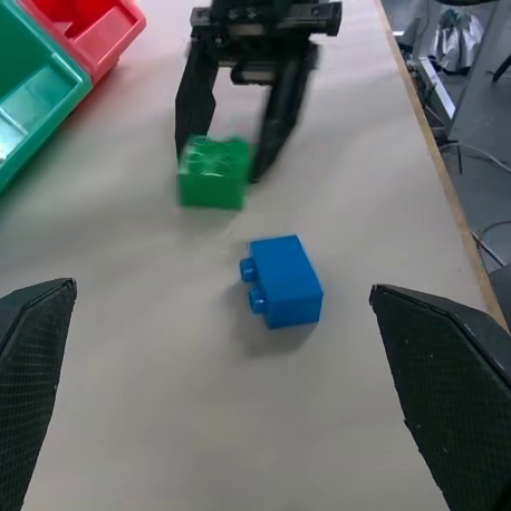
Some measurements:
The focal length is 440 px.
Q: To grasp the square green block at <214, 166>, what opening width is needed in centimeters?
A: Roughly 3.2 cm.
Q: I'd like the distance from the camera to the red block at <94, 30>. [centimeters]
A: Roughly 29.8 cm.
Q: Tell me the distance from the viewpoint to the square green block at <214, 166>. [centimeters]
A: I'd estimate 20.4 cm.
